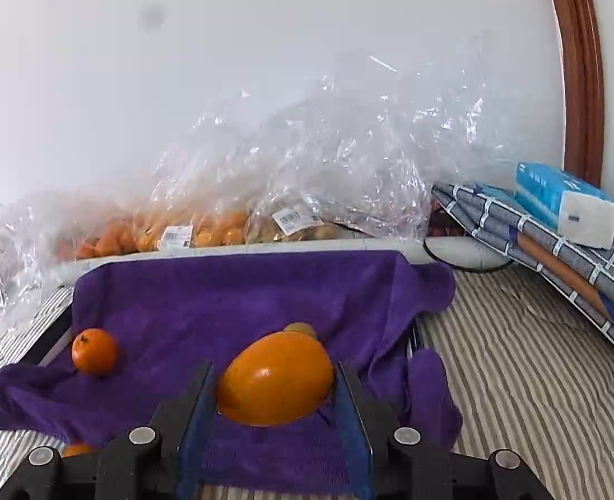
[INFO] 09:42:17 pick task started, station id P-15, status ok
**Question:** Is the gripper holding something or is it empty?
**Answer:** The gripper is holding an orange fruit.

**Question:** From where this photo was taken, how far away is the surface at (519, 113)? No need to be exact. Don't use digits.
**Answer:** forty-five centimetres

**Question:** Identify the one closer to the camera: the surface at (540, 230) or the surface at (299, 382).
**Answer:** the surface at (299, 382)

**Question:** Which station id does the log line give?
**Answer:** P-15

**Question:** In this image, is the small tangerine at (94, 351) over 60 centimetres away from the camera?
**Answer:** no

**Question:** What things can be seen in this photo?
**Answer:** orange fruit, purple cloth, clear plastic bags, checked cloth, blue and white pack, gripper

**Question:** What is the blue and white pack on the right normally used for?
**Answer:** wiping hands or faces

